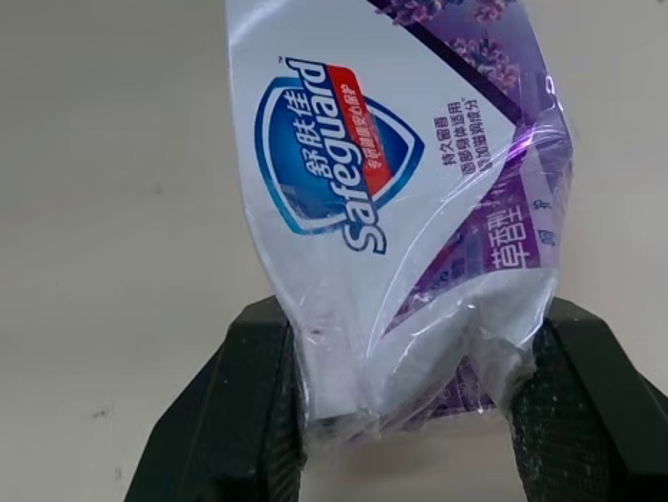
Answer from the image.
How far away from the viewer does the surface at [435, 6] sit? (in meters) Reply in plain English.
The distance between the lens and the surface at [435, 6] is 0.110 m.
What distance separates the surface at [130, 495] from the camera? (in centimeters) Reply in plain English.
In camera coordinates, the surface at [130, 495] has a depth of 6.0 cm.
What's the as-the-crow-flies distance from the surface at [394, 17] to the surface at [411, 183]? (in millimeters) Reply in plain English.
As the crow flies, the surface at [394, 17] to the surface at [411, 183] is 39 mm.
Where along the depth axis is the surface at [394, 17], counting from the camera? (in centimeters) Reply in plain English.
From where the picture was taken, the surface at [394, 17] is about 10.8 cm away.
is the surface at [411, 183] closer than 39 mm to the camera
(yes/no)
no
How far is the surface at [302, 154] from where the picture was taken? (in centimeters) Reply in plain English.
In camera coordinates, the surface at [302, 154] has a depth of 9.3 cm.
